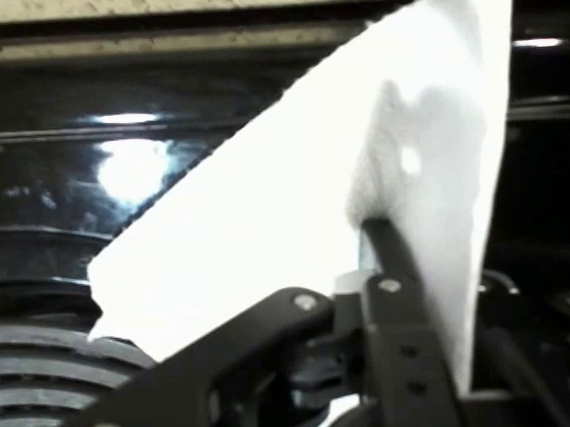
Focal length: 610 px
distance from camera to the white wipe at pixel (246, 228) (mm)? 169 mm
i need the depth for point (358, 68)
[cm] 14.9 cm
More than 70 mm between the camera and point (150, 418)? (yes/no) Yes
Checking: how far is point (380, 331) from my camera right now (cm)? 10.4 cm
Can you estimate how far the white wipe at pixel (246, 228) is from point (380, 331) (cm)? 7.2 cm
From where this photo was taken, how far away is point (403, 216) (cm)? 14.8 cm
